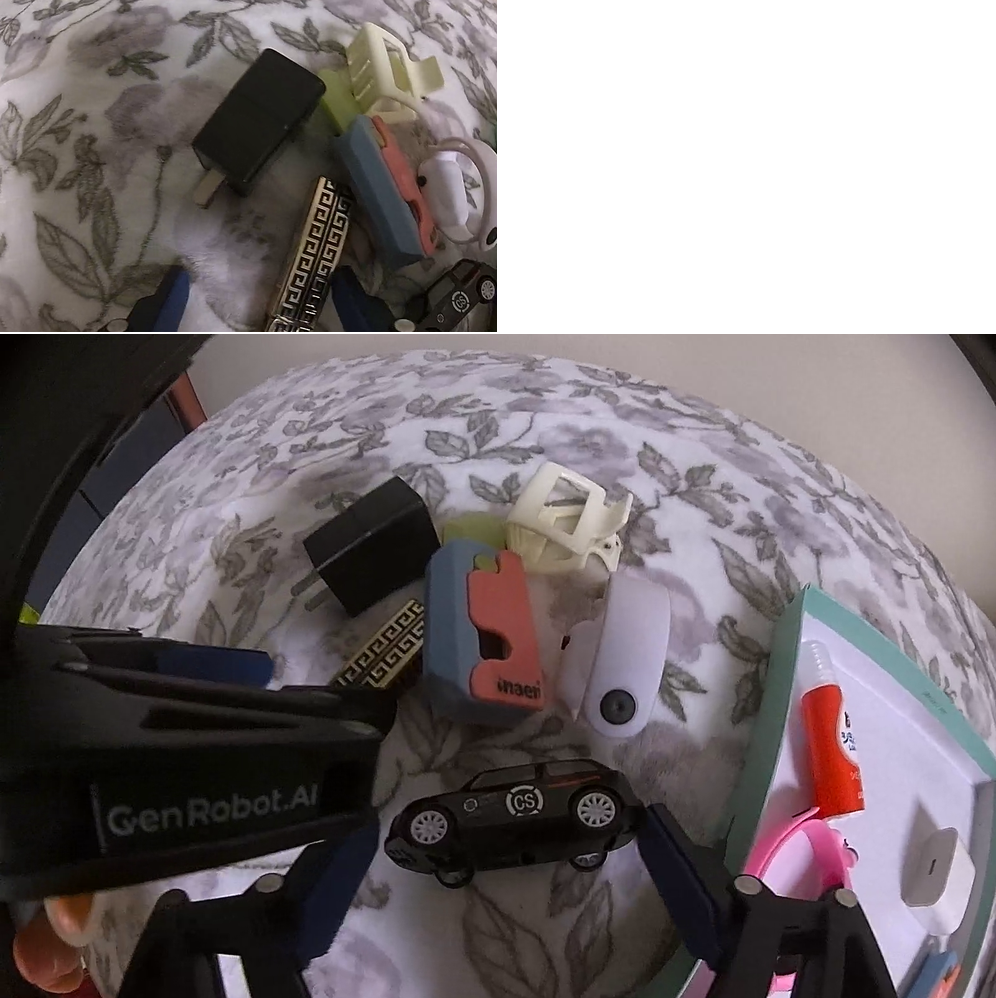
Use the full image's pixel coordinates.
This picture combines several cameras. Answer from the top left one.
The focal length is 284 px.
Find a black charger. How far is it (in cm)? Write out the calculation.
Position in the image: (259, 121)
Edges: (216, 108), (275, 155)
Span in pixels = √((275 - 216)² + (155 - 108)²) = 75 px
True span ≈ 2.7 cm
Depth = focal length × true span / span in pixels = 284 × 2.7 / 75 = 10.2 cm
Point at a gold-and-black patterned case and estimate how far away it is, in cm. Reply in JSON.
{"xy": [312, 269], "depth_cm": 11.3}
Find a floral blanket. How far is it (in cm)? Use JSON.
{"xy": [75, 158], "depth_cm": 12.6}
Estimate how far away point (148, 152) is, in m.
0.13
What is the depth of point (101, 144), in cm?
12.8
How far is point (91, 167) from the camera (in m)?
0.13
